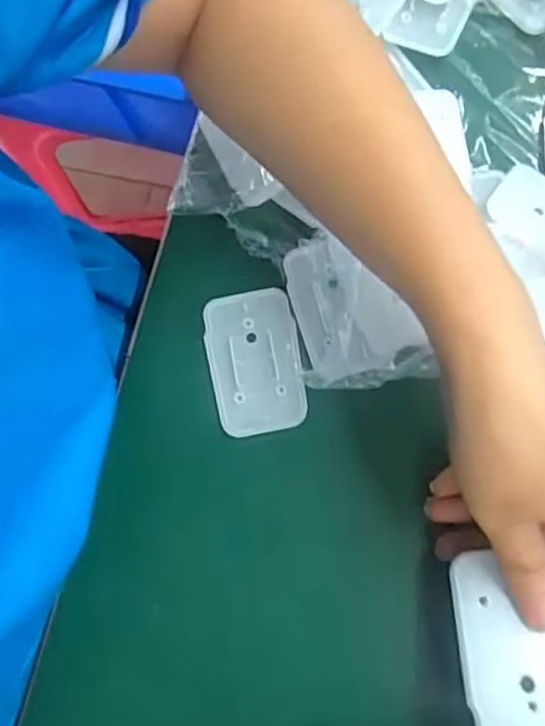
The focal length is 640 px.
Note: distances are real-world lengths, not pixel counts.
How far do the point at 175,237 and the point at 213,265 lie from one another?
28 millimetres

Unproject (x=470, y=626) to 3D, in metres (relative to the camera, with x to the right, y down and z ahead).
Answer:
(0.078, 0.101, 0.270)

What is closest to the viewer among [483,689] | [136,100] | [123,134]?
[483,689]

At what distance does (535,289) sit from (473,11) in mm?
171

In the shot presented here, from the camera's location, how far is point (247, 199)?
32.0cm

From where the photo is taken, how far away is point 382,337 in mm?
305

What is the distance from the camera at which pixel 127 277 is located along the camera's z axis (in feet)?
1.27

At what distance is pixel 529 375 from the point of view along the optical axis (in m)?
0.21

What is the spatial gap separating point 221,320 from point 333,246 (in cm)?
6.9

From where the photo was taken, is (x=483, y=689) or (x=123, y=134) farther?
(x=123, y=134)

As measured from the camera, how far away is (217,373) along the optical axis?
12.74 inches

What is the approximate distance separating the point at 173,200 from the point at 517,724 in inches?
10.82

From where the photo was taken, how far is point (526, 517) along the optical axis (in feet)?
0.76

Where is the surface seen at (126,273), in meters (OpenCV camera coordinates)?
(-0.089, -0.057, 0.389)

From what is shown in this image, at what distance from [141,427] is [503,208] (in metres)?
0.21

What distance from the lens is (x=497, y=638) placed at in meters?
0.27

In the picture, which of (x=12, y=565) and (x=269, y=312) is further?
(x=269, y=312)

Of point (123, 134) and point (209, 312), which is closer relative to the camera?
point (209, 312)

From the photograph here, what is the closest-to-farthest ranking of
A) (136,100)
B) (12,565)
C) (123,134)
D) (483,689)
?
1. (12,565)
2. (483,689)
3. (136,100)
4. (123,134)

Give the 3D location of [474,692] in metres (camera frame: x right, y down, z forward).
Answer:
(0.077, 0.122, 0.263)

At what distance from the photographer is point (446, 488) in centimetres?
29.4

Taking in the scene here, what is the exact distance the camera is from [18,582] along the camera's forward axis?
0.23m

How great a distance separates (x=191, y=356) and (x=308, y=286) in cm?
6.9
